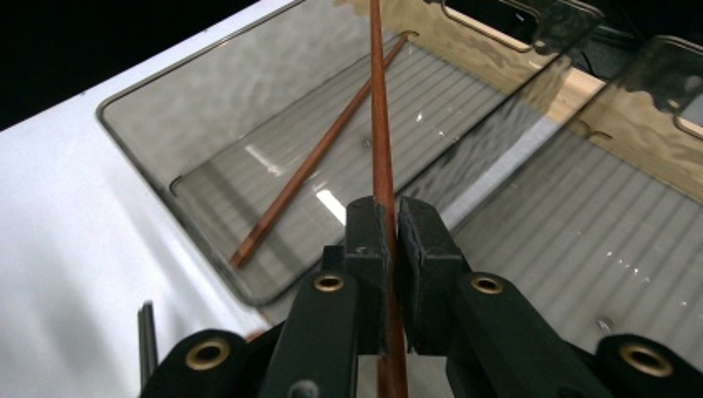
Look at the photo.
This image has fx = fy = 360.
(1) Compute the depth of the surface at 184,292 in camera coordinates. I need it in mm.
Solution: 213 millimeters or so.
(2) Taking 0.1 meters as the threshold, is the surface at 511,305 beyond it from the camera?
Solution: no
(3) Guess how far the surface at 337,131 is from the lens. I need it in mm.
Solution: It's about 267 millimeters away.
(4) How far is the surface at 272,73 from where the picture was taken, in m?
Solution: It's about 0.261 meters away.
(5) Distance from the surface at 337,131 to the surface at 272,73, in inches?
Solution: About 2.5 inches, straight-line.
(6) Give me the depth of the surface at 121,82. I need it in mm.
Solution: The camera is 319 millimeters from the surface at 121,82.
